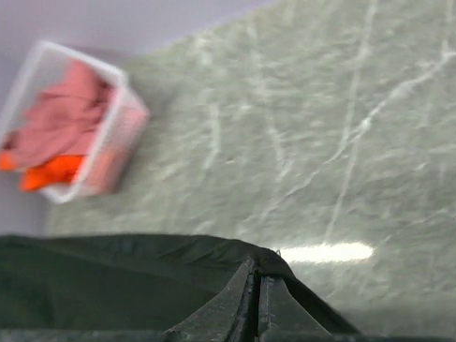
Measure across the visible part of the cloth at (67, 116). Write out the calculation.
Physical span ≈ 22.5 cm
Opposite edges: (30, 166), (98, 76)
Apparent span = √((98 − 30)² + (166 − 76)²) = 113 px
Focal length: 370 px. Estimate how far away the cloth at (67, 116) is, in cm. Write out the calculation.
Depth = focal length × physical span ÷ apparent span = 370 × 22.5 ÷ 113 = 73.7 cm
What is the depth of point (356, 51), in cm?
55.9
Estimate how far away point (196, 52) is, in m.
0.716
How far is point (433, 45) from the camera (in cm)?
50.5
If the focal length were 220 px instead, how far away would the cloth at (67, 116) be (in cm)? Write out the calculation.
Depth = focal length × physical span ÷ apparent span = 220 × 22.5 ÷ 113 = 43.8 cm
